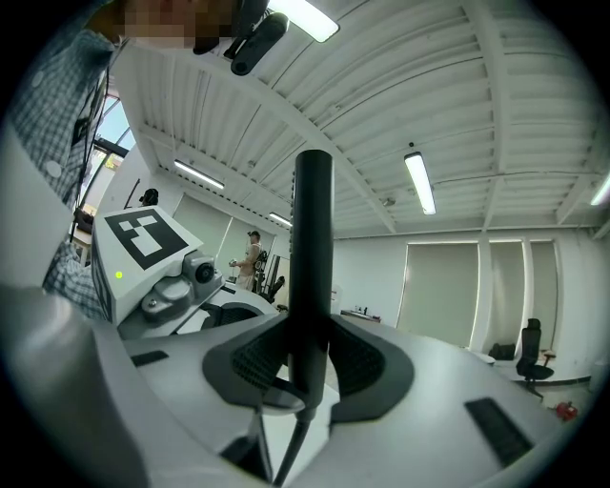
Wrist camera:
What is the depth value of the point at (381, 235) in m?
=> 3.57m
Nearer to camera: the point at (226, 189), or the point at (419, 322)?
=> the point at (419, 322)
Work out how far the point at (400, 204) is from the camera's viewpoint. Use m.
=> 2.39m
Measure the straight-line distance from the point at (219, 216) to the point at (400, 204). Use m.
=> 5.01m
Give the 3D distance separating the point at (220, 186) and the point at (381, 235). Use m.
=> 4.08m
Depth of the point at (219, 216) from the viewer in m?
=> 4.25m
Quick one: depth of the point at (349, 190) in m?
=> 2.48m
